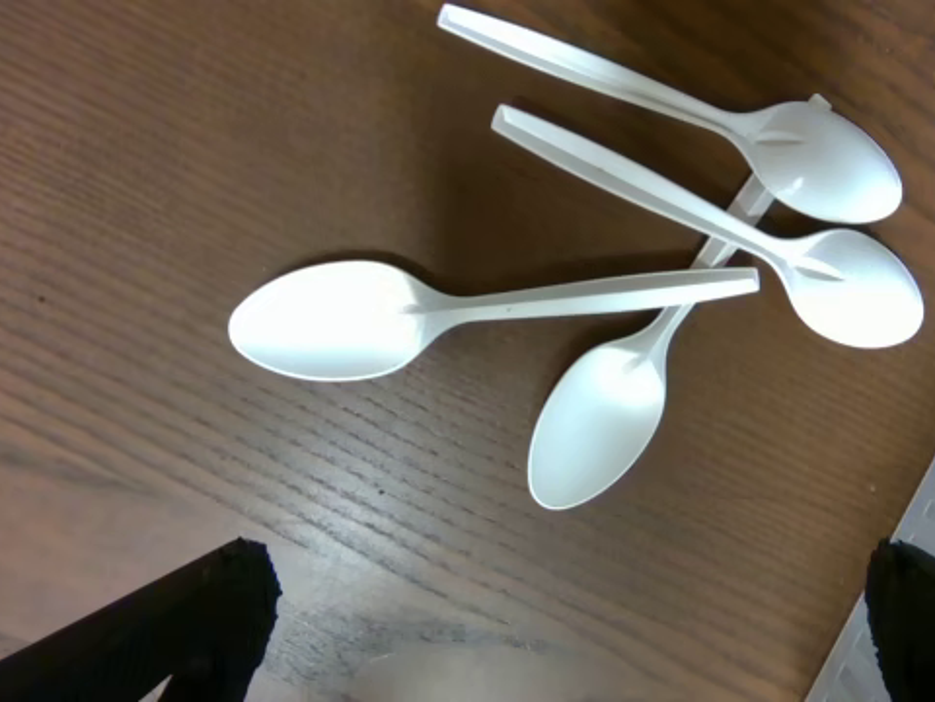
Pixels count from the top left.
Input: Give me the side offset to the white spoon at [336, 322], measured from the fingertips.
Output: 7.1 cm to the left, more or less.
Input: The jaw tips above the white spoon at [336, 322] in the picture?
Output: No.
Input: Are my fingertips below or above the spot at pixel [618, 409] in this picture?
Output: In the picture, the fingertips are below the spot at pixel [618, 409].
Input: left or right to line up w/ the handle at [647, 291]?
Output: That's right.
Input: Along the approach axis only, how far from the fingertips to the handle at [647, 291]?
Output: 12.5 cm or so.
